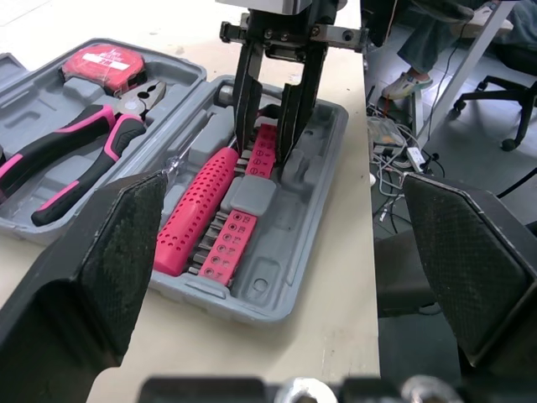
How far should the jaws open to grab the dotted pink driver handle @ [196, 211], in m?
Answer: 0.02 m.
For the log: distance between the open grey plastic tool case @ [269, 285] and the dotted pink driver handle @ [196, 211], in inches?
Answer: 2 in.
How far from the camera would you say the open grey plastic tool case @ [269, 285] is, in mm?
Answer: 180 mm.
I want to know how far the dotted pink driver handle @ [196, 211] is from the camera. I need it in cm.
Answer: 19 cm.
